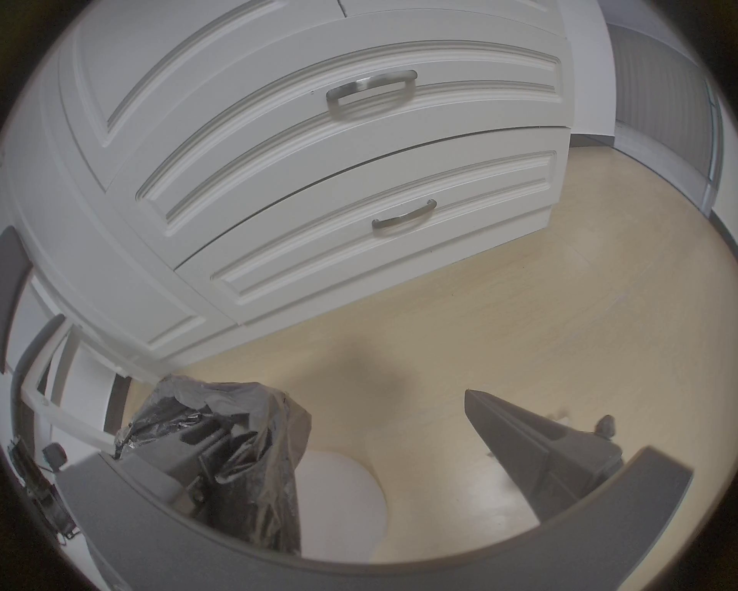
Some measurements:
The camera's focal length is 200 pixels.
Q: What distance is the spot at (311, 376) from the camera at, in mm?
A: It's 364 mm away.
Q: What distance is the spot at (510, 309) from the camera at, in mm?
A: It's 321 mm away.
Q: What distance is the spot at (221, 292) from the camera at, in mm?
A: It's 323 mm away.
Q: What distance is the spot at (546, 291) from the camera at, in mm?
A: It's 314 mm away.
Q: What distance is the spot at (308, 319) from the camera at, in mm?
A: It's 454 mm away.
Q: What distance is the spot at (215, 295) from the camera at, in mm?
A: It's 323 mm away.
